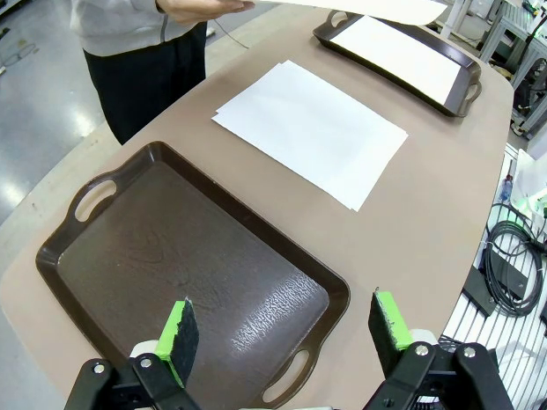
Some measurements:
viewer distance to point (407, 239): 0.463 metres
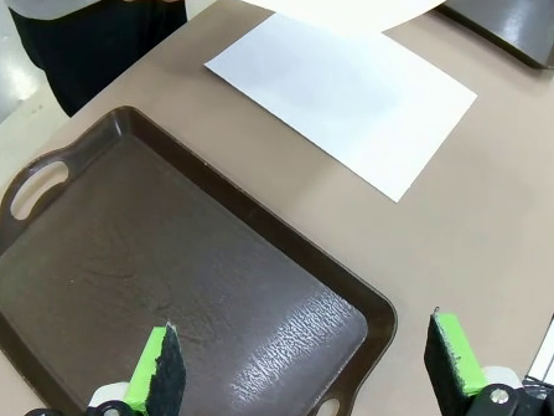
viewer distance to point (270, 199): 0.475 metres
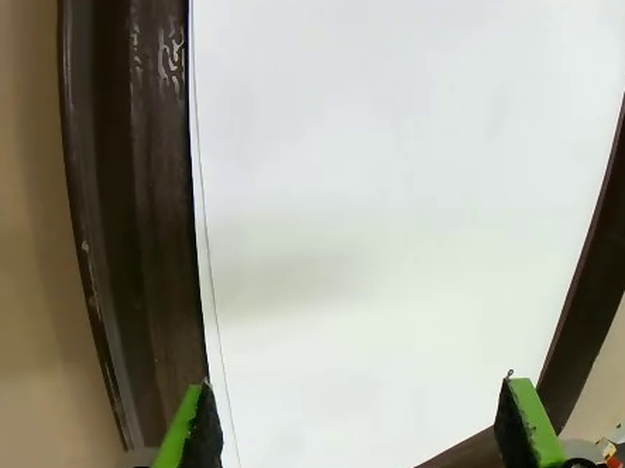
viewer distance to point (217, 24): 0.134 metres
